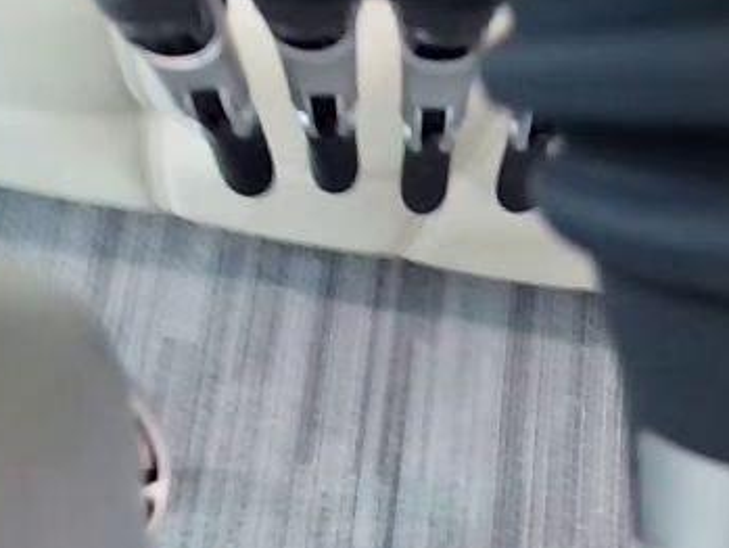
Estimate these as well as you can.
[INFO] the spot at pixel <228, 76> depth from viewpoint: 148 millimeters
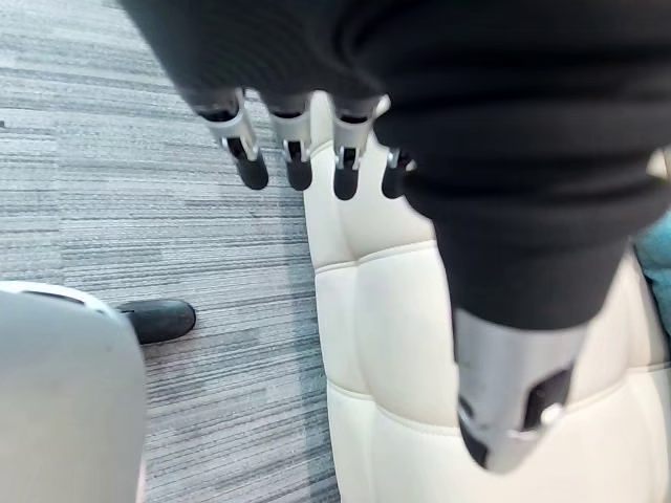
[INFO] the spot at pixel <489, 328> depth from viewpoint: 62 millimeters
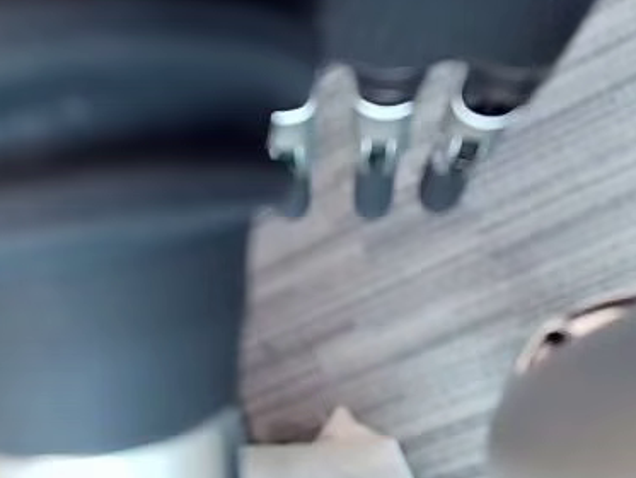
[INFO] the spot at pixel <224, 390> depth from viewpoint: 64 millimeters
